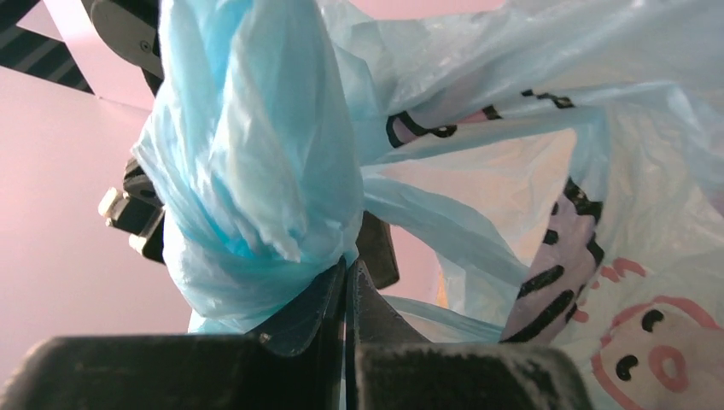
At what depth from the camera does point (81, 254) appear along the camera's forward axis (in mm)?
713

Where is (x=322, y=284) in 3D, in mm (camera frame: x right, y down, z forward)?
(-14, 23, 112)

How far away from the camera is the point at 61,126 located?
2.752 feet

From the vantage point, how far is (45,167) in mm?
784

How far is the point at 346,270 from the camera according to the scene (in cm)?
13.0

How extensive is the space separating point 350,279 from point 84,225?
84.7cm

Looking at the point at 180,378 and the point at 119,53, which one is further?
the point at 119,53

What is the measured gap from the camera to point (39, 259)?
2.279 ft

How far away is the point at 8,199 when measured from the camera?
0.738 meters

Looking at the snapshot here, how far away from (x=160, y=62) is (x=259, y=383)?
0.240 m

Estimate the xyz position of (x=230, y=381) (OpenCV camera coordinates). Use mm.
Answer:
(-13, 16, 33)

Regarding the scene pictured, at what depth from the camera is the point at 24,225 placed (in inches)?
28.34

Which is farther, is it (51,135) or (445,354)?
(51,135)

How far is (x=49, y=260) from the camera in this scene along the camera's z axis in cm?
69.7

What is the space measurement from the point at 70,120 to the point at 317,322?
3.466 ft

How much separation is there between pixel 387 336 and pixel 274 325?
0.025 m

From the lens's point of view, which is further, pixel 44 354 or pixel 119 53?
pixel 119 53
